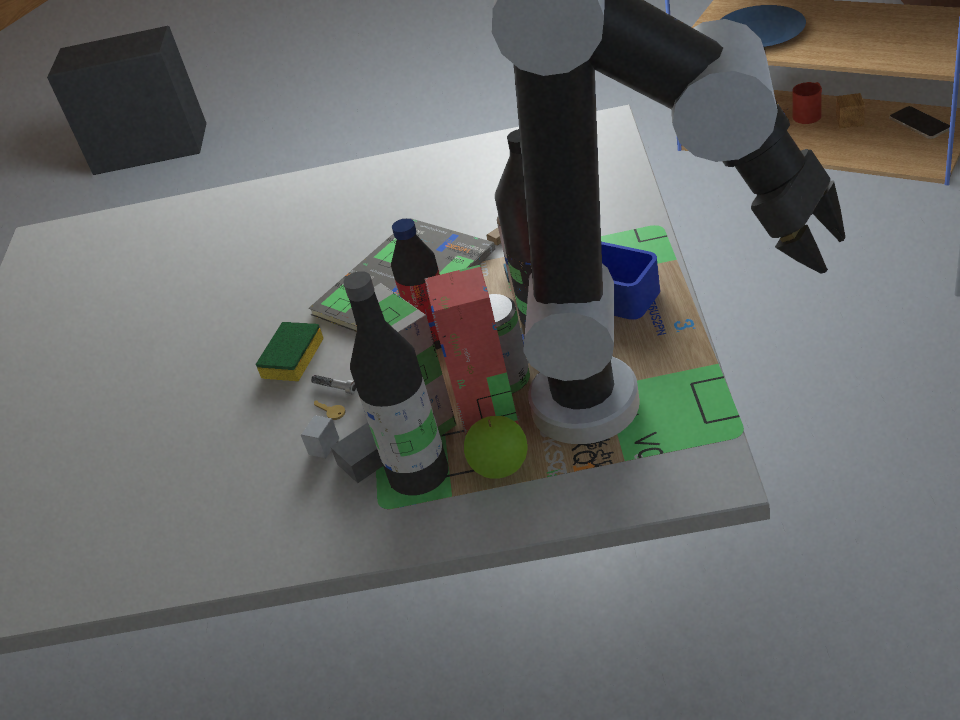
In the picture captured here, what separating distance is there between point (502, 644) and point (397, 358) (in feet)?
2.838

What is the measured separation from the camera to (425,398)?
52.70 inches

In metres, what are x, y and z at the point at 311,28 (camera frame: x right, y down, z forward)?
(-0.581, -1.144, 4.021)

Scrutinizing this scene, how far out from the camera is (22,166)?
364.5 centimetres

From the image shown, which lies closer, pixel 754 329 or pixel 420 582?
pixel 420 582

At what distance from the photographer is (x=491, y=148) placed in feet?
6.472

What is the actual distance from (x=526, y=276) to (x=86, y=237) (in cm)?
91.3

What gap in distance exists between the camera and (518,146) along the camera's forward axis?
1371mm

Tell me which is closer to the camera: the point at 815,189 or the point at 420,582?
the point at 815,189

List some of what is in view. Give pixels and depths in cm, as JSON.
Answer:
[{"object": "sponge", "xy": [289, 351], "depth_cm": 161.3}, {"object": "bolt", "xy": [335, 383], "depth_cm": 156.6}]

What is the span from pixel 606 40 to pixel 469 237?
26.93 inches

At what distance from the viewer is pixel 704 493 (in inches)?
52.12

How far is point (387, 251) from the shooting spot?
177.6cm

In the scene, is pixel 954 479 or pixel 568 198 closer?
pixel 568 198

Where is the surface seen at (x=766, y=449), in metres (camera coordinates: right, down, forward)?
(0.542, 0.169, 2.204)

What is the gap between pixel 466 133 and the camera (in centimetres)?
329.2

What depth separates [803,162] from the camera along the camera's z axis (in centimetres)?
122.2

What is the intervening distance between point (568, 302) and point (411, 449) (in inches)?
9.87
